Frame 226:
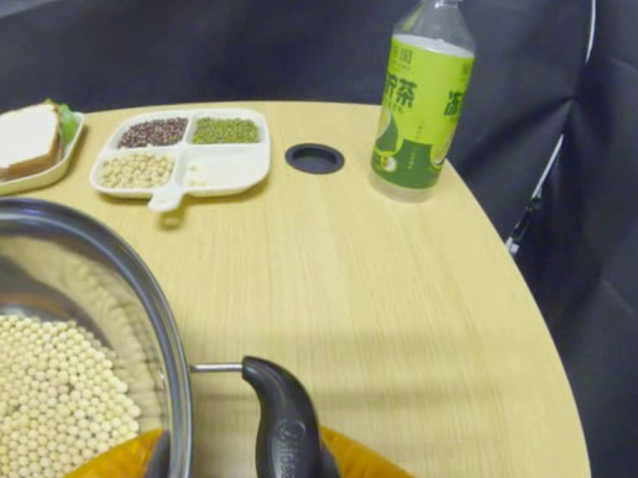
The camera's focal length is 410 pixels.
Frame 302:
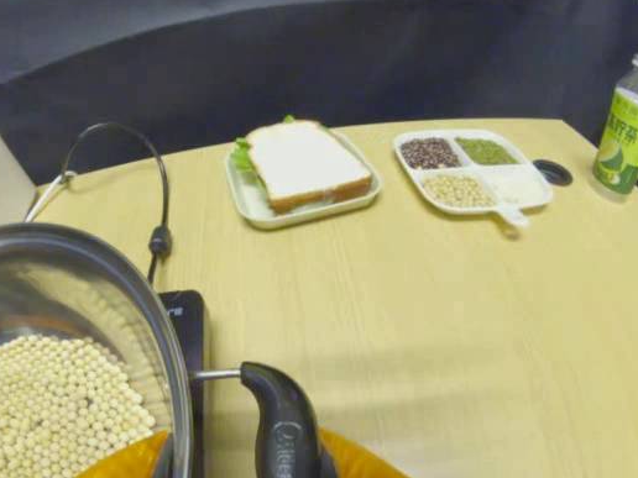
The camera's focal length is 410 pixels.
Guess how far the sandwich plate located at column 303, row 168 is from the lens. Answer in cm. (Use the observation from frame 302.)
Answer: 40.1 cm
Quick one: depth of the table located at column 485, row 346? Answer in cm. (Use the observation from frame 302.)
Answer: 28.6 cm
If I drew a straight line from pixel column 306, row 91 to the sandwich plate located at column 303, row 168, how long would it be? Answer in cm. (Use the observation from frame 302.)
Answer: 27.0 cm
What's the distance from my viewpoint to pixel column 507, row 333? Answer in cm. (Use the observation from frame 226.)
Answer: 24.9 cm
